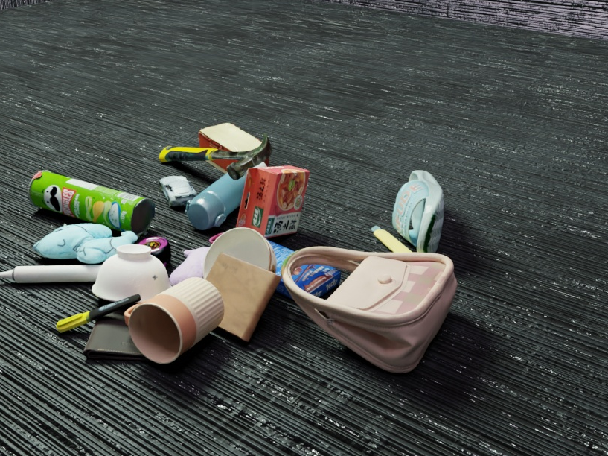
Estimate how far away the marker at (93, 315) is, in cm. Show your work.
Edges: (56, 328), (140, 297)
Real size parallel to the image plane ≈ 12.4 cm
Size in the image = √((140 − 56)² + (328 − 297)²) = 90 px
Focal length ≈ 680 px
Depth = focal length × real size ÷ size in the image = 680 × 12.4 ÷ 90 = 93.7 cm
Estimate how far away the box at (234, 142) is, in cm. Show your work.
Edges: (208, 163), (248, 132)
Real size parallel to the image plane ≈ 10.5 cm
Size in the image = √((248 − 208)² + (163 − 132)²) = 51 px
Depth = focal length × real size ÷ size in the image = 680 × 10.5 ÷ 51 = 140.0 cm
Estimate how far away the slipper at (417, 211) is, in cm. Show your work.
Edges: (430, 173), (416, 250)
Real size parallel to the image plane ≈ 13.5 cm
Size in the image = √((430 − 416)² + (250 − 173)²) = 78 px
Depth = focal length × real size ÷ size in the image = 680 × 13.5 ÷ 78 = 117.7 cm
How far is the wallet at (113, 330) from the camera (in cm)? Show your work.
Edges: (83, 352), (140, 352)
Real size parallel to the image plane ≈ 7.9 cm
Size in the image = 140 − 83 = 57 px
Depth = focal length × real size ÷ size in the image = 680 × 7.9 ÷ 57 = 94.2 cm
